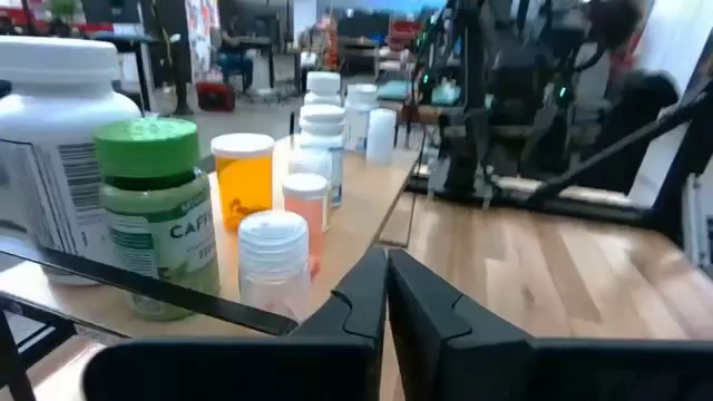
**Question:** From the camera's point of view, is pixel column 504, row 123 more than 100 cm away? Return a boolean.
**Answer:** False

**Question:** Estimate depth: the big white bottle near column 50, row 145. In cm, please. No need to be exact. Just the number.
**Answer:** 17

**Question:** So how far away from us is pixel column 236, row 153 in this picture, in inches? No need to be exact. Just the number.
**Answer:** 10

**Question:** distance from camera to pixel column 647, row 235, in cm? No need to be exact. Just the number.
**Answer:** 64

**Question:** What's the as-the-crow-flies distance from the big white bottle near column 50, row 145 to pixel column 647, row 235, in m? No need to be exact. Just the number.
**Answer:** 0.82

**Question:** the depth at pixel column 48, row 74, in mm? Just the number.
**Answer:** 171

